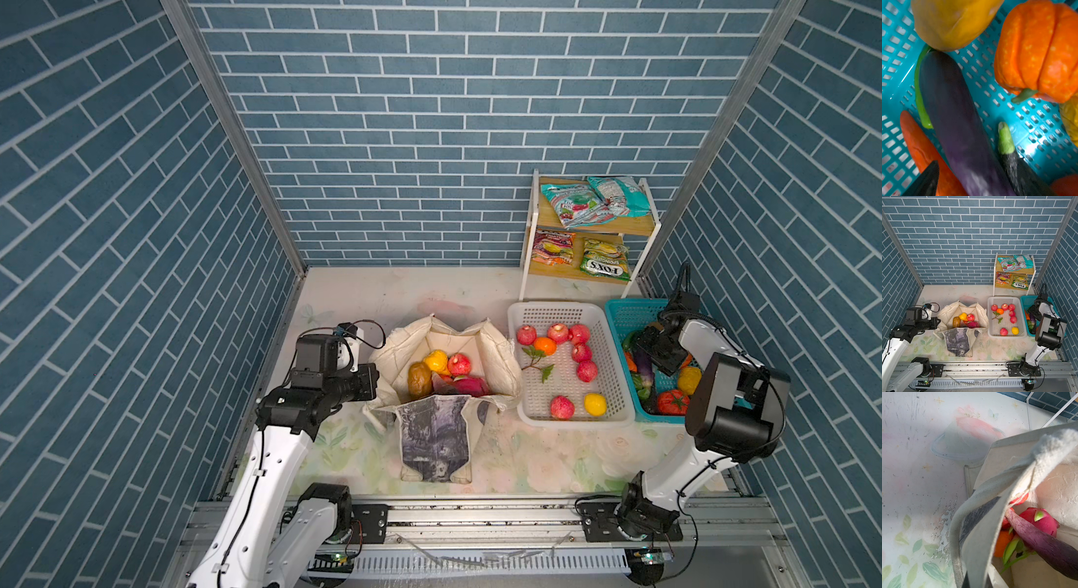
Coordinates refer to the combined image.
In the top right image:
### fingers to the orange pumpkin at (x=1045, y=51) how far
The fingertips are 9.3 centimeters from the orange pumpkin at (x=1045, y=51).

